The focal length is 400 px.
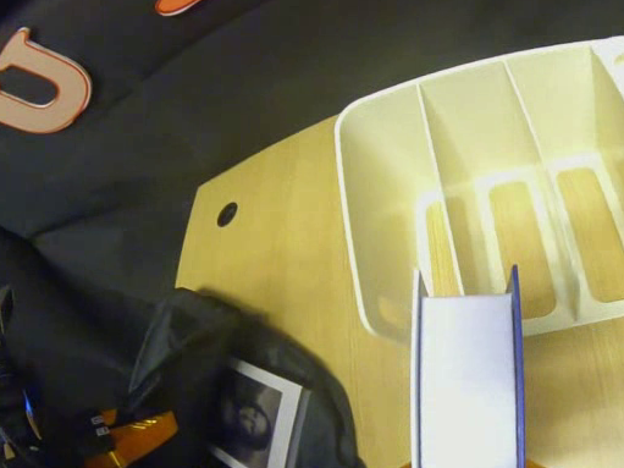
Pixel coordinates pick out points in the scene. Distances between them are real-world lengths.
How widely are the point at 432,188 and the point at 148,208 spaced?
2.487 ft

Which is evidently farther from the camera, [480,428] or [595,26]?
[595,26]

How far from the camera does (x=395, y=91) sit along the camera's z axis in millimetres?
339

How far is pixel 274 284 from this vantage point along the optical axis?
0.588m

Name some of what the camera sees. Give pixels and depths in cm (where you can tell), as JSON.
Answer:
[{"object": "cream bookshelf", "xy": [552, 165]}, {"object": "book", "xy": [258, 429], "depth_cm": 43.0}]

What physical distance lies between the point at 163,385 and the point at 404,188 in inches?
14.24

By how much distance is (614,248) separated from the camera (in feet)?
0.973

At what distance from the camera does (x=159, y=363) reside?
14.41 inches

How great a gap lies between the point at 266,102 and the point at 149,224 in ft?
1.824

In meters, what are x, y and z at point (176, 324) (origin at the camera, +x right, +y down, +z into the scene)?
(-0.220, 0.141, 0.579)

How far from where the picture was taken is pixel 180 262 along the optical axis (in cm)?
82.5

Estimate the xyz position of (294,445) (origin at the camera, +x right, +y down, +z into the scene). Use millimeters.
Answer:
(-38, 262, 391)

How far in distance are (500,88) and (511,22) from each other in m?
0.260

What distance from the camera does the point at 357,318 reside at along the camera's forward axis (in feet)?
1.510

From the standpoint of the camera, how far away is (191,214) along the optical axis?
0.903 m

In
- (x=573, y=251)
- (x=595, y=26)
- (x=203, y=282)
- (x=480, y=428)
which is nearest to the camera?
(x=480, y=428)

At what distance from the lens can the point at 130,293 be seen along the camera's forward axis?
3.545 ft

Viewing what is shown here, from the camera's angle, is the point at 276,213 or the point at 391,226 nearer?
the point at 391,226
